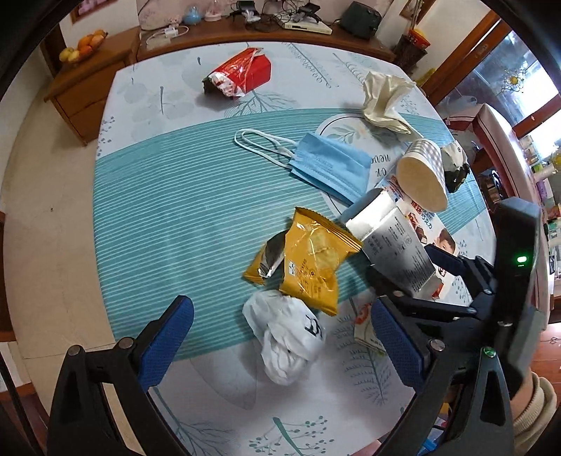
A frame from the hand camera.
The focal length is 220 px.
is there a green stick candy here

No.

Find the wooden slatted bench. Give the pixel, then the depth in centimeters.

Can't see any wooden slatted bench.

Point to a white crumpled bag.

(288, 336)

